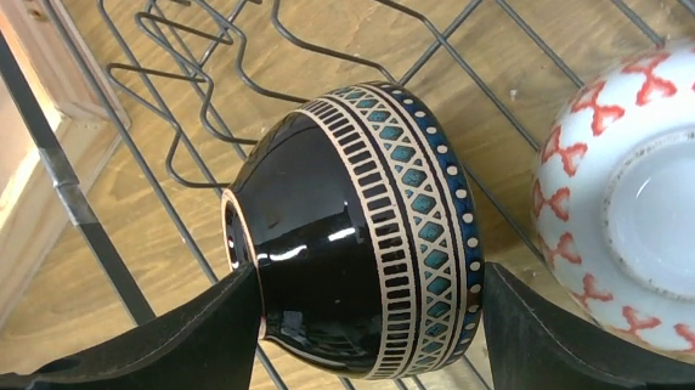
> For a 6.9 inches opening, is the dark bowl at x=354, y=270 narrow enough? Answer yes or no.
yes
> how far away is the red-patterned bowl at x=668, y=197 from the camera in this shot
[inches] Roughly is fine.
5
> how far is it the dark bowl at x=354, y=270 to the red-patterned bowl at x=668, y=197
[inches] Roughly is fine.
4
